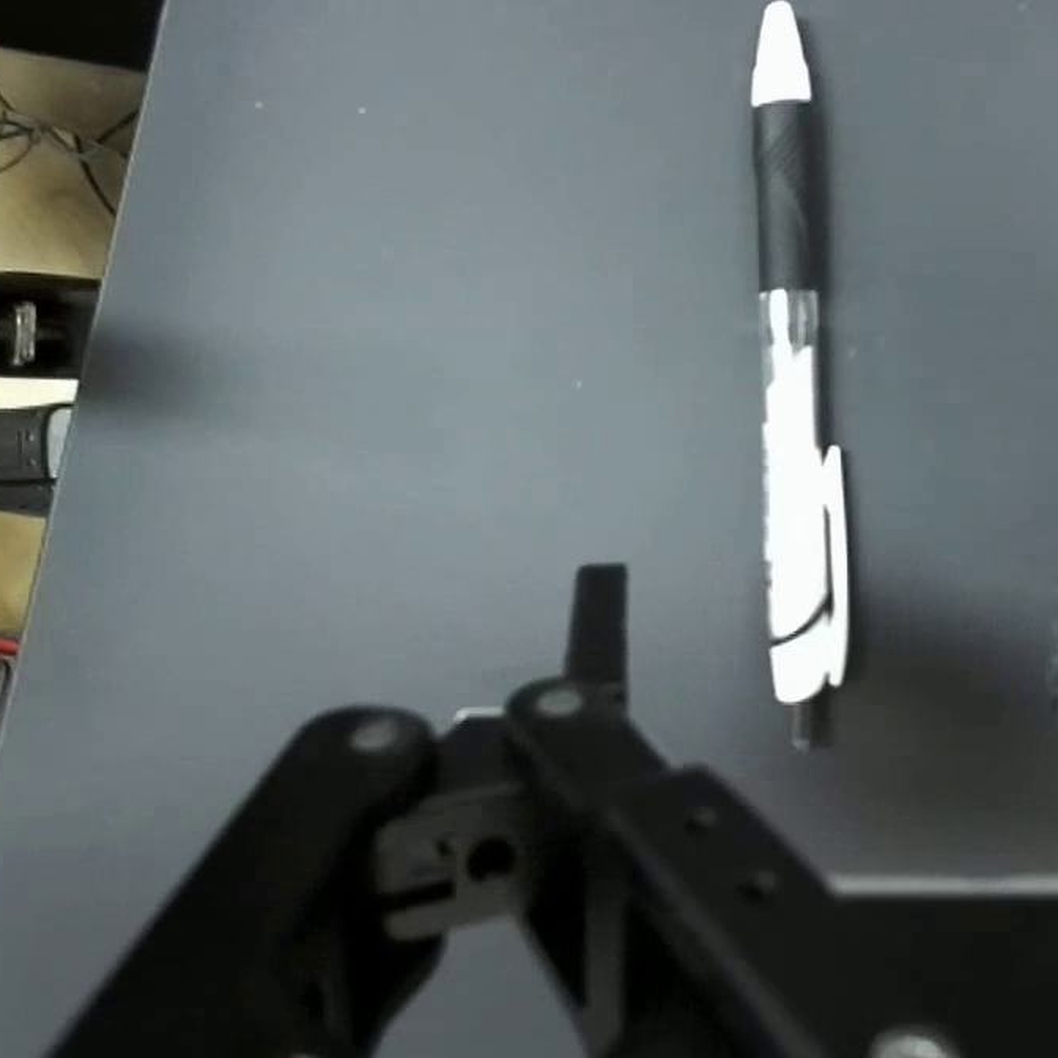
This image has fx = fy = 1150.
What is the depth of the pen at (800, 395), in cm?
21.8
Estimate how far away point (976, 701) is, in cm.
21.3
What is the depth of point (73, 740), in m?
0.268
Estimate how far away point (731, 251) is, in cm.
22.4
